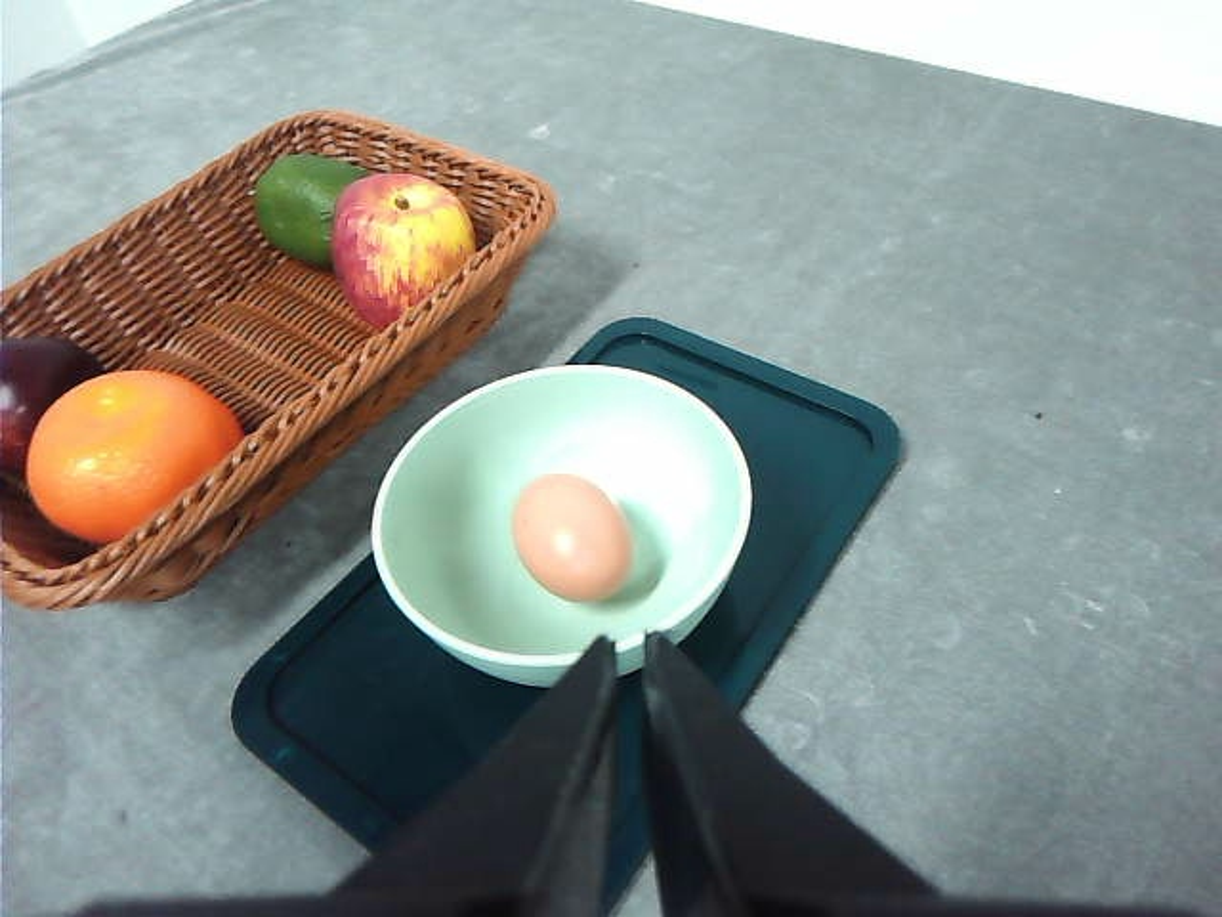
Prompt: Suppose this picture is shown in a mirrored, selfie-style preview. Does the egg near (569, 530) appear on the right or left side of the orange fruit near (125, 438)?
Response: Left.

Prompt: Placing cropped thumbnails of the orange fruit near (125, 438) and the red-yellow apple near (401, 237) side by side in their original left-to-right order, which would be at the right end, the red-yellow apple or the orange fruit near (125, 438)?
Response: The red-yellow apple.

